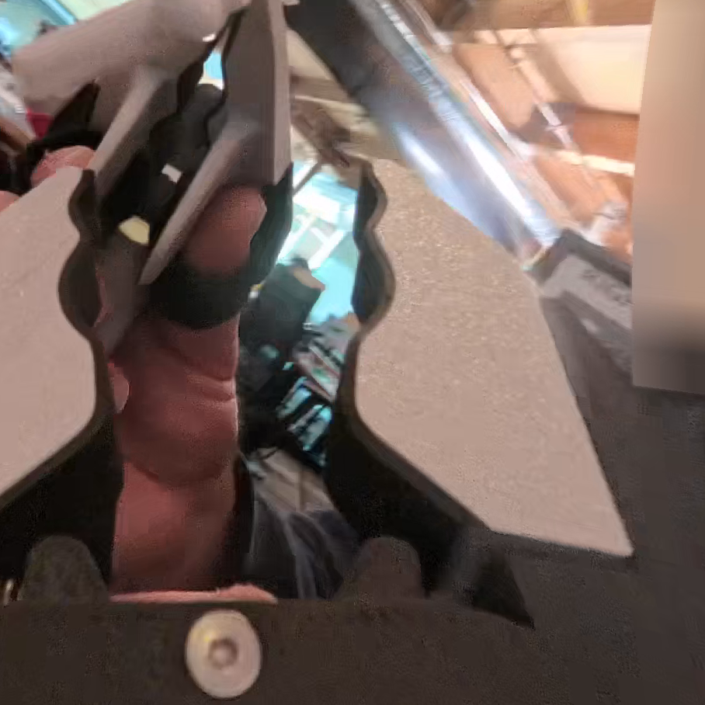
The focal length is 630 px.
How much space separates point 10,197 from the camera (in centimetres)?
16.5

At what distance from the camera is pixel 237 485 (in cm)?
26.8

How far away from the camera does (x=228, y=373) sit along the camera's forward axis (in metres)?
0.211

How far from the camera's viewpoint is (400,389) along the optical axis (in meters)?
0.081

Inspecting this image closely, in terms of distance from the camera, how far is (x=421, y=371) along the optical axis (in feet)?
0.273

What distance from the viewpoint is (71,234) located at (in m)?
0.094

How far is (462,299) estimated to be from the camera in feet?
0.311

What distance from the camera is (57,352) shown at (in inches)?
3.02

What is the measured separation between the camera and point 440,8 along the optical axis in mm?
4290

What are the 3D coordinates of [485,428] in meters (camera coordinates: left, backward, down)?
(-0.014, -0.079, 0.007)
